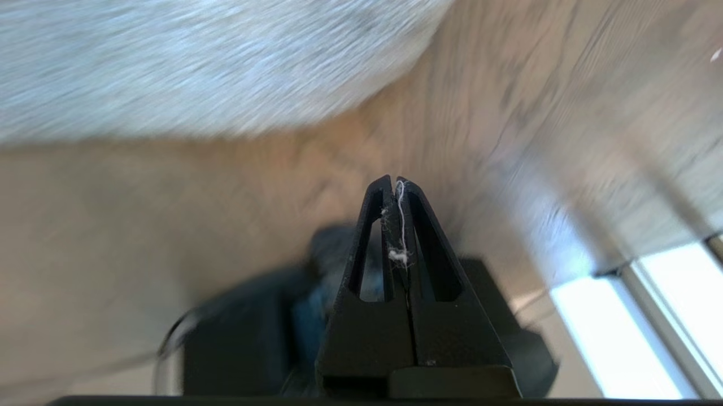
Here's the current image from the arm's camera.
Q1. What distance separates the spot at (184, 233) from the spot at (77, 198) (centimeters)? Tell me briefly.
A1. Estimated: 10.9 cm.

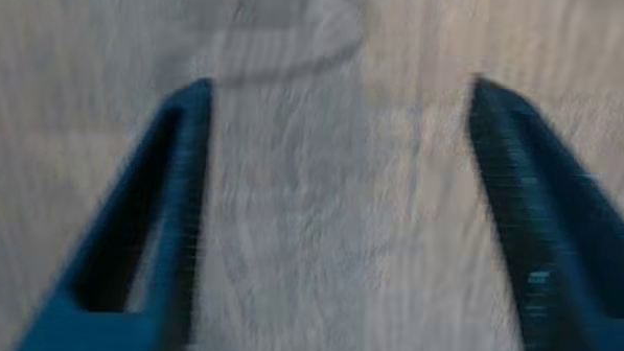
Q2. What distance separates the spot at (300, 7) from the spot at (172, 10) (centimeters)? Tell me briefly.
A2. Estimated: 6.3 cm.

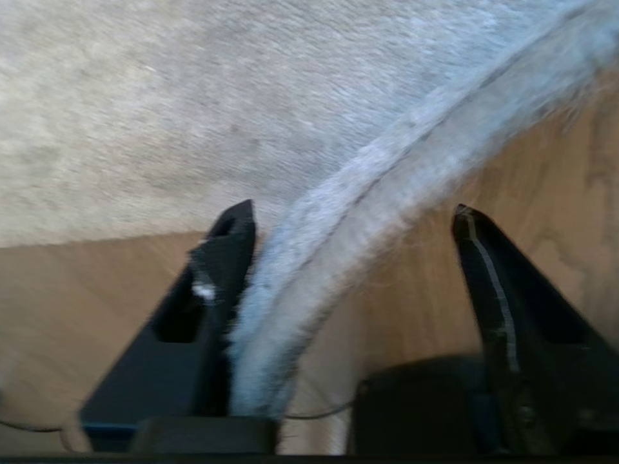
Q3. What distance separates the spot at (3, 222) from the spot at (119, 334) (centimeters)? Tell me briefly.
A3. Estimated: 26.0 cm.

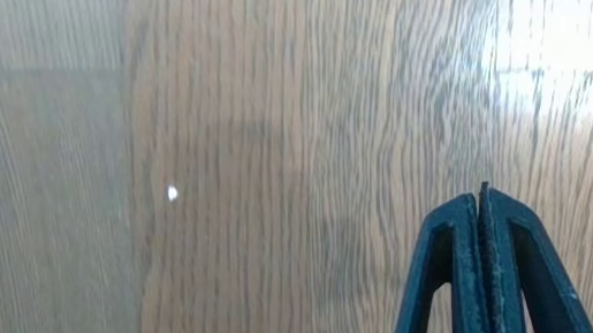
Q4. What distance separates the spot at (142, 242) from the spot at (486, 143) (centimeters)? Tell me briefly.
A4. Estimated: 25.6 cm.

